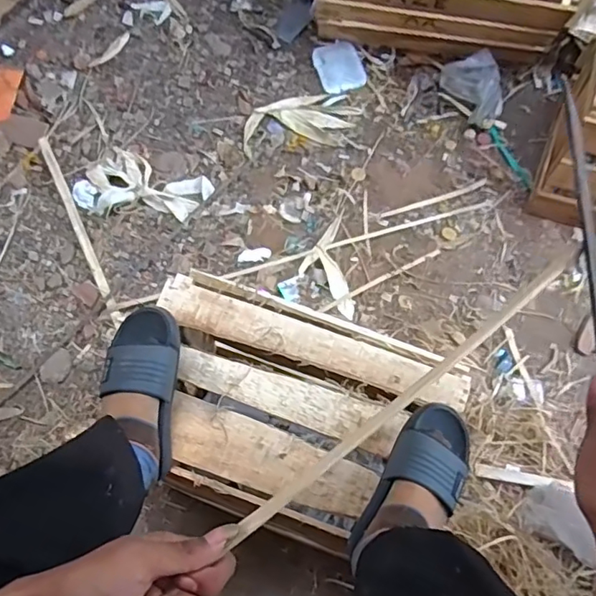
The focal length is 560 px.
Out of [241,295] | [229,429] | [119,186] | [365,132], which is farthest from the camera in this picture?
[365,132]

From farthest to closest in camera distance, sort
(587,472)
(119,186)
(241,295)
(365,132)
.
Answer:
(365,132), (119,186), (241,295), (587,472)

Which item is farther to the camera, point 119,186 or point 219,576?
point 119,186

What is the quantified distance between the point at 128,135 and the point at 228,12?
0.534 metres

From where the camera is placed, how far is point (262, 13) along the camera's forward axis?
183.4 cm

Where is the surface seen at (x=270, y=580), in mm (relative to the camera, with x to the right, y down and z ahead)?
(-58, 597, 1105)

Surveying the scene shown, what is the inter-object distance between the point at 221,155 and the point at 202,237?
25.8 cm

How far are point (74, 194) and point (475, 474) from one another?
1.219m

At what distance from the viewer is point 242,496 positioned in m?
0.799

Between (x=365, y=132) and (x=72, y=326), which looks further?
(x=365, y=132)

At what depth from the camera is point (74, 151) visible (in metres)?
1.570

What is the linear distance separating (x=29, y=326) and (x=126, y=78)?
0.804 meters

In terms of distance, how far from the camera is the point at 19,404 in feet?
4.104

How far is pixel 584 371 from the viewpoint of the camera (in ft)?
4.574

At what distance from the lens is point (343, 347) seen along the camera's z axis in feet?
2.949

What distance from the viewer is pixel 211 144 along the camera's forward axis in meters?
1.602

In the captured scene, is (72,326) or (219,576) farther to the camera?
(72,326)

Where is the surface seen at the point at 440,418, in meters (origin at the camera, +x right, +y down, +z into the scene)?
(0.200, 0.177, 0.805)

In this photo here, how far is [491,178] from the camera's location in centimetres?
162.4

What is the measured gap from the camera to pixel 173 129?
1622 millimetres

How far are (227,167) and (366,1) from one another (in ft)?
1.690

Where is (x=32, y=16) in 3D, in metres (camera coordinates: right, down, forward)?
(-0.813, -0.839, 1.759)

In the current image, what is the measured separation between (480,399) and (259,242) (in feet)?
2.168
